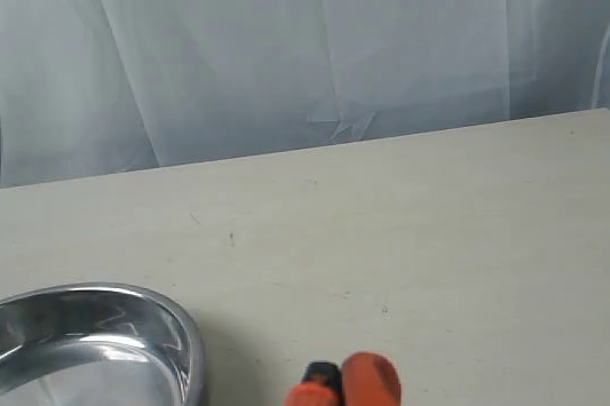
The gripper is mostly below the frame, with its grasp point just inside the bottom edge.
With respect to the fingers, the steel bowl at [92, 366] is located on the left.
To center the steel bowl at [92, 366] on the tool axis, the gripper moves 17 cm left and 14 cm down.
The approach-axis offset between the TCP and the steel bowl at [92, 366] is 24 cm.
